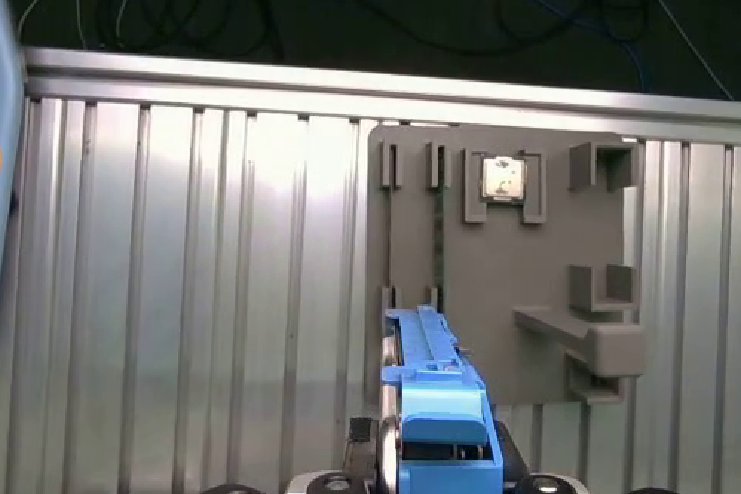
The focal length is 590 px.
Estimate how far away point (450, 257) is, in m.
0.454
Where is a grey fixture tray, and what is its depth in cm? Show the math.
Position in the image: (495, 223)
Endpoints: (505, 128), (505, 404)
Size in the image = 404 - 128 = 276 px
True size ≈ 21.6 cm
Depth = focal length * true size / size in the image = 590 * 21.6 / 276 = 46.2 cm
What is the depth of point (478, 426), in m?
0.120
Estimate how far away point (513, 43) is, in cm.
127.7
